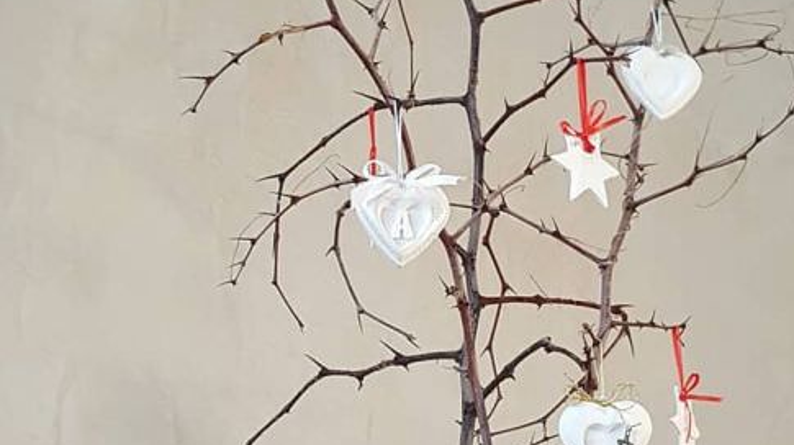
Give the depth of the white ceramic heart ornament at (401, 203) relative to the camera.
202 cm
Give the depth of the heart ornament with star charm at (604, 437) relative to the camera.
206 cm
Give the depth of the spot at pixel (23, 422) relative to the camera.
271 cm
